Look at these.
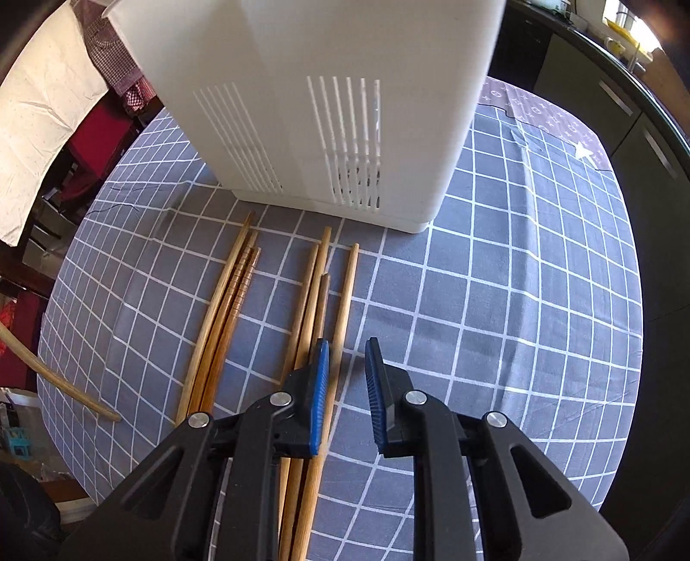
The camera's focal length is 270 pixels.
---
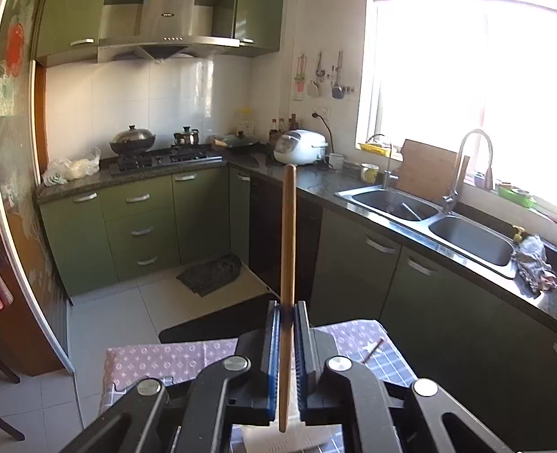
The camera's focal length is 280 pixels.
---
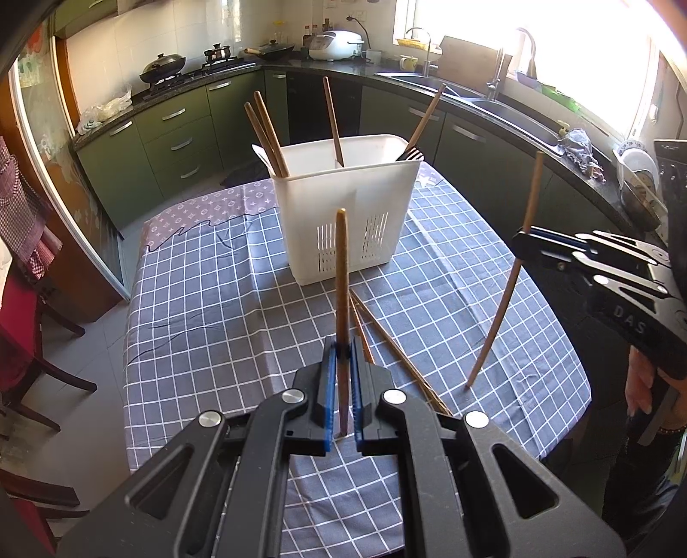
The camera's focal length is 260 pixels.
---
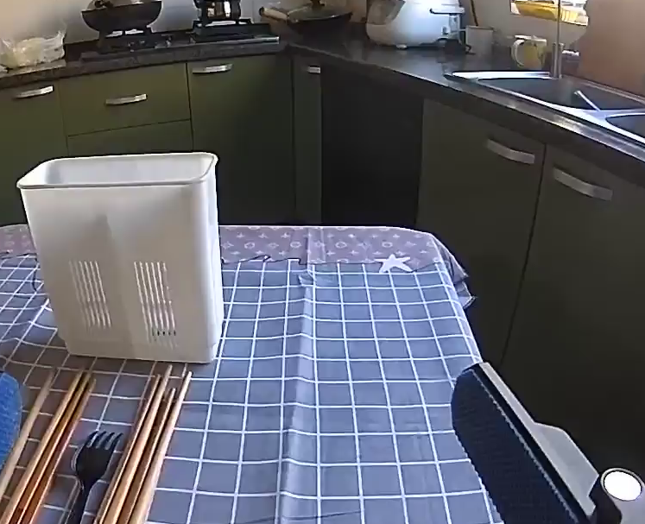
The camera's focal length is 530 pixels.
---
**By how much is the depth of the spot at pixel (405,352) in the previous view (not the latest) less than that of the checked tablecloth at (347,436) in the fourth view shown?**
3 inches.

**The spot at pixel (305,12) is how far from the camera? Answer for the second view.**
63 inches.

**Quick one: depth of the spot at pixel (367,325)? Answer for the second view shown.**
23 inches.

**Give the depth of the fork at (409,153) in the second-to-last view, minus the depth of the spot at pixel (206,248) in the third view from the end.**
-68 inches.

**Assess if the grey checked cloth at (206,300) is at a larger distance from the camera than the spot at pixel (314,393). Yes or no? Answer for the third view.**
Yes.

